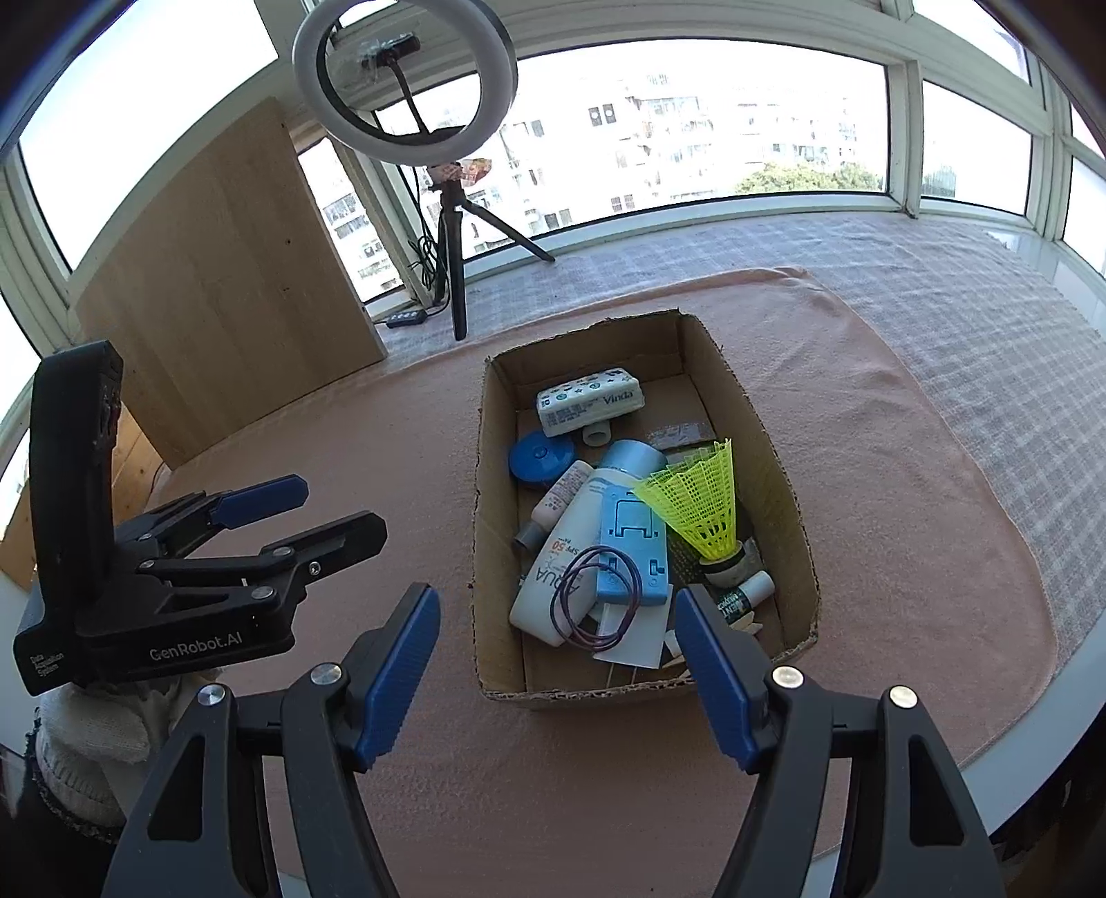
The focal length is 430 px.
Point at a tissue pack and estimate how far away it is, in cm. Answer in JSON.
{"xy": [589, 403], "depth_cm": 29.3}
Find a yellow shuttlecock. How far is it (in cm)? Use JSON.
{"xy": [699, 497], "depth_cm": 20.6}
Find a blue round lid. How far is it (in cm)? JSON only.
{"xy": [542, 456], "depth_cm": 30.7}
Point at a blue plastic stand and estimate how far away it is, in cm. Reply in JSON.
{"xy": [632, 544], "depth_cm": 22.3}
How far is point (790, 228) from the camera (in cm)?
48.3
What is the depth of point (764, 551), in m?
0.229
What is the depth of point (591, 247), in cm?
55.0
